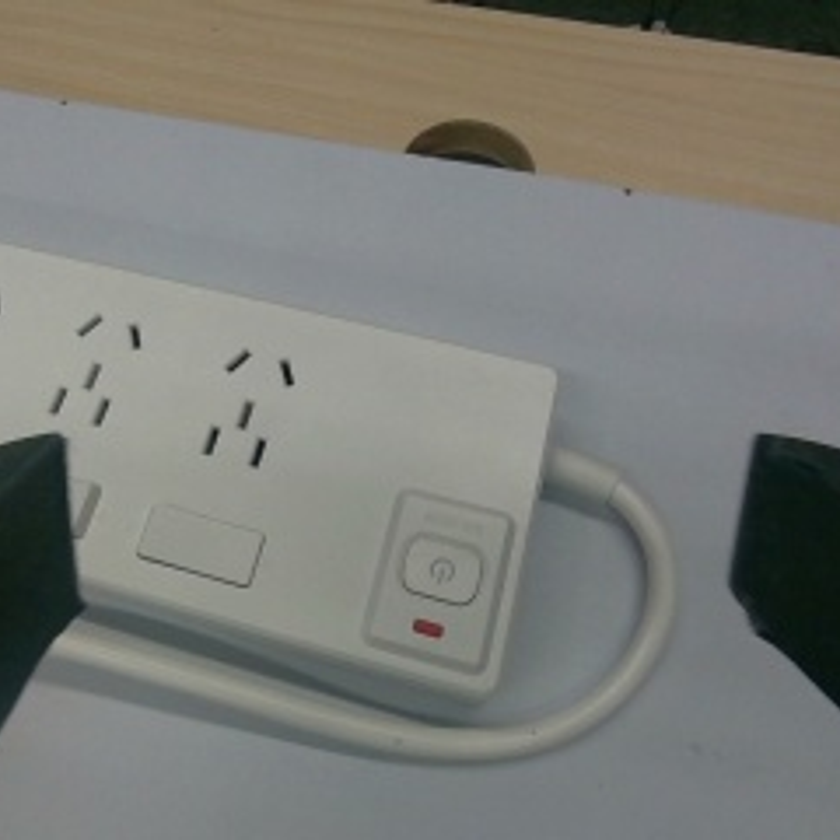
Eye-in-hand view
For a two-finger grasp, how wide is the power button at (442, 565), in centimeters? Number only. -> 1.8
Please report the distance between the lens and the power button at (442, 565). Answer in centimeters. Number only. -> 17.7
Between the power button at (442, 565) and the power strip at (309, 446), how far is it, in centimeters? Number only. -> 4.4
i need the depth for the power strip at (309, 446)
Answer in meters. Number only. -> 0.192
